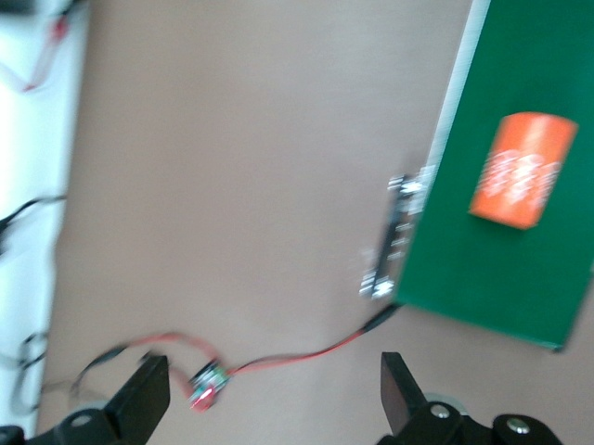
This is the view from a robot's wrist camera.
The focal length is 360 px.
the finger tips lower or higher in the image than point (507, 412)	Higher.
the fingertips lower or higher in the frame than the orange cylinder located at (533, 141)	Lower.
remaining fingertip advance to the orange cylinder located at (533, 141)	12.7 centimetres.
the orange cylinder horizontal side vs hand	Right.
